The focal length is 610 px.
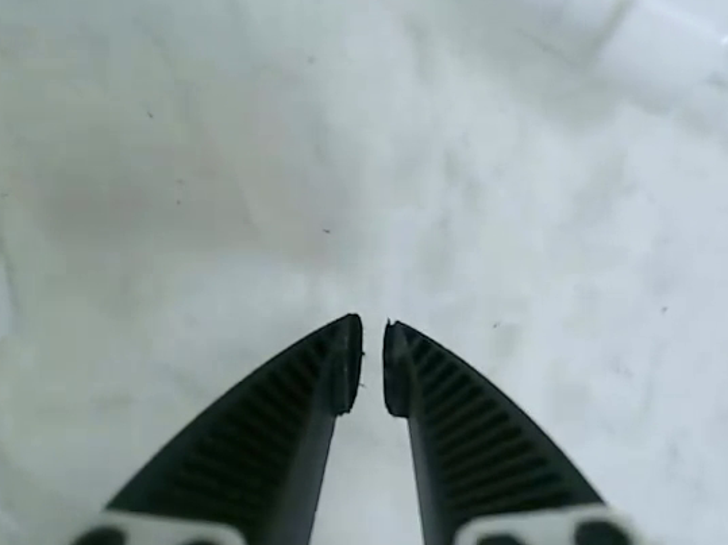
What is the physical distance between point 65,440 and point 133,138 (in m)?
0.099

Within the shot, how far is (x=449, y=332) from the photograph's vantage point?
0.157 m

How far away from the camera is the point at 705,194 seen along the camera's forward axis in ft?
0.434

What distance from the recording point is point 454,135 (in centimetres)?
13.2

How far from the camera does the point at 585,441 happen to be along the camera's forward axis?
170mm

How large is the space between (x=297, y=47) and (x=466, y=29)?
0.113 feet

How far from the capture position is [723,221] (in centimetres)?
13.5

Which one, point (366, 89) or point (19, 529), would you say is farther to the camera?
point (19, 529)

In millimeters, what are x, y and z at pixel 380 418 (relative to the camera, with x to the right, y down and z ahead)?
(5, 41, 172)

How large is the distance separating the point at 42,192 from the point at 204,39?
0.055 metres

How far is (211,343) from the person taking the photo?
0.541ft

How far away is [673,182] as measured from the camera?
0.432 feet

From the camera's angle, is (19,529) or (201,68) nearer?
(201,68)

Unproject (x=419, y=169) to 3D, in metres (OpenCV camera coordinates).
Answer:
(0.012, -0.023, 0.136)

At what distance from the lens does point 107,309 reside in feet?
0.533

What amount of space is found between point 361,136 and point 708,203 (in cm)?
7.9

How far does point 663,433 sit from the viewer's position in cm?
16.6

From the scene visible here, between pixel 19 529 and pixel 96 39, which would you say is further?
pixel 19 529

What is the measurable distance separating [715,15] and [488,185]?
54 millimetres

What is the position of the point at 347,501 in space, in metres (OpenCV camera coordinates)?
(-0.005, 0.069, 0.184)
